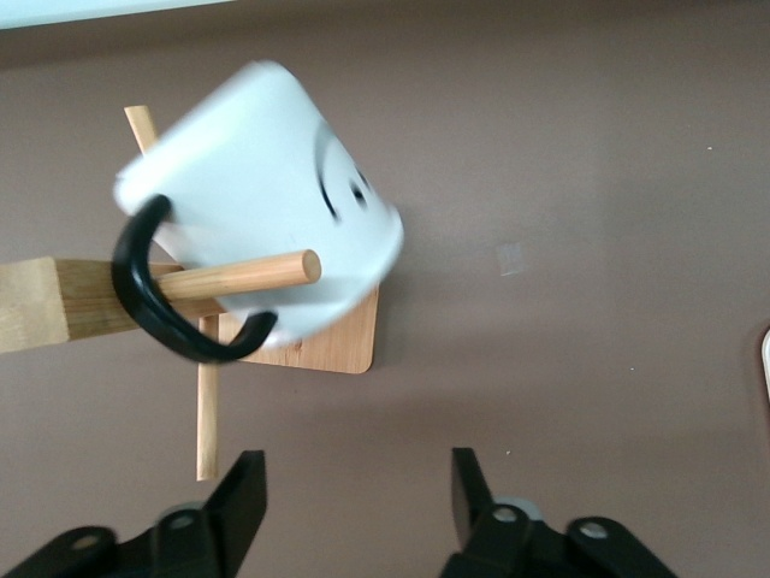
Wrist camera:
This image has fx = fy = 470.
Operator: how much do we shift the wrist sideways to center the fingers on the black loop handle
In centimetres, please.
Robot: left: 6.7
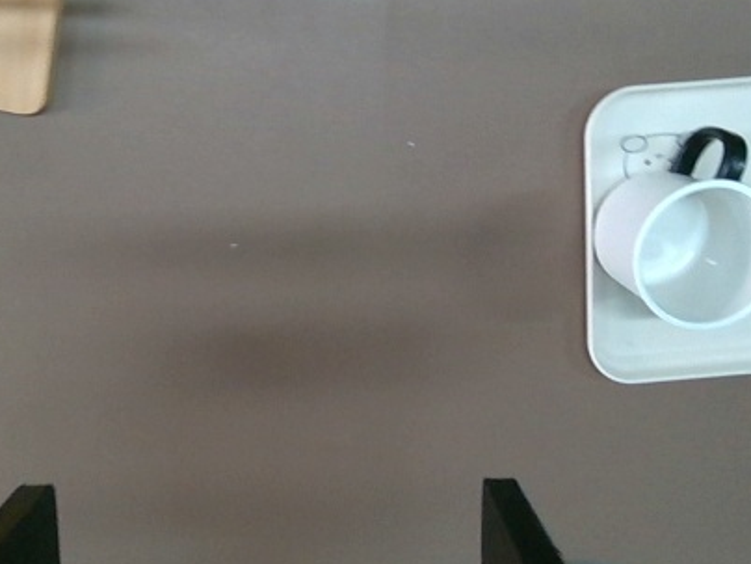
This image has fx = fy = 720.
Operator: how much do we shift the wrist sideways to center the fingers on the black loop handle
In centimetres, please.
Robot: right: 29.1
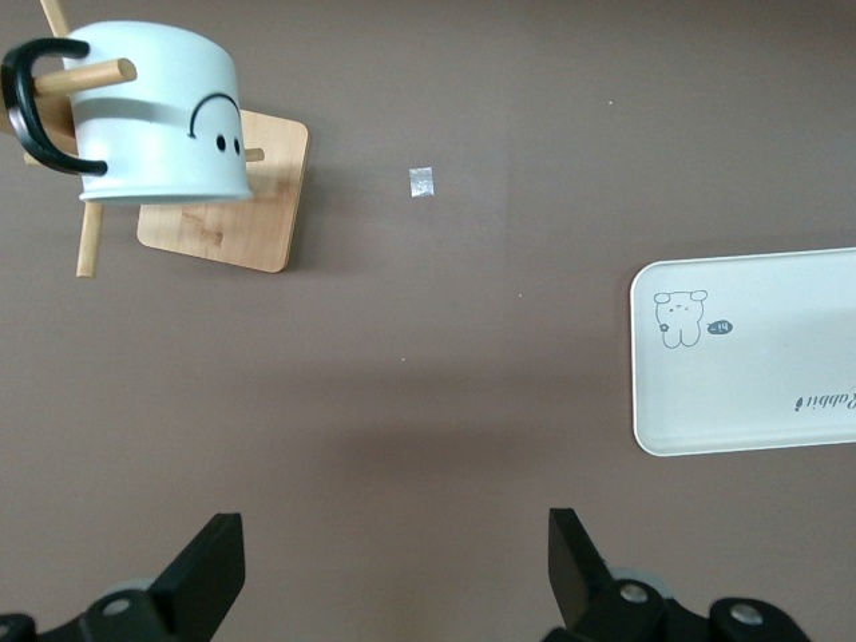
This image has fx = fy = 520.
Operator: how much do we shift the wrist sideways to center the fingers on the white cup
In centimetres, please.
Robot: left: 13.5
